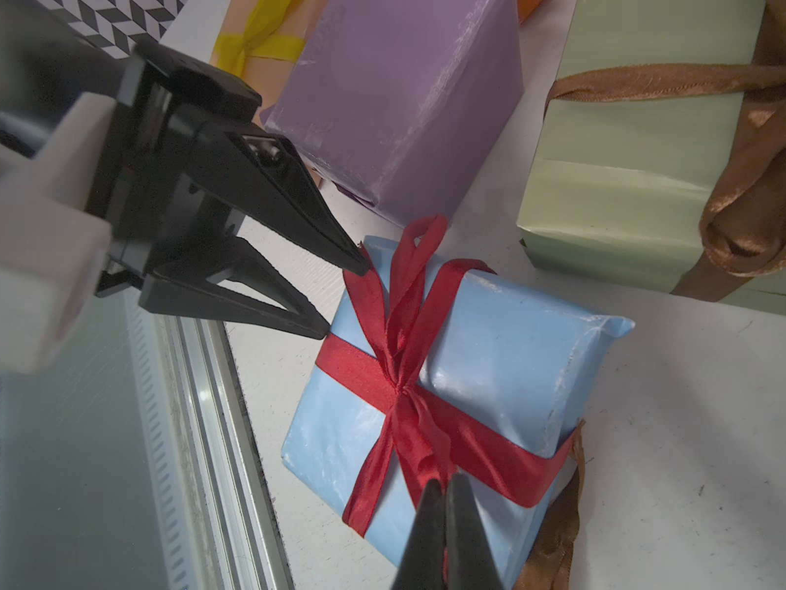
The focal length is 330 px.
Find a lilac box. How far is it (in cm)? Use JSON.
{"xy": [405, 102], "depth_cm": 19.1}
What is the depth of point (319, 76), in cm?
22.7
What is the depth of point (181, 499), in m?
0.311
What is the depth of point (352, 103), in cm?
21.0
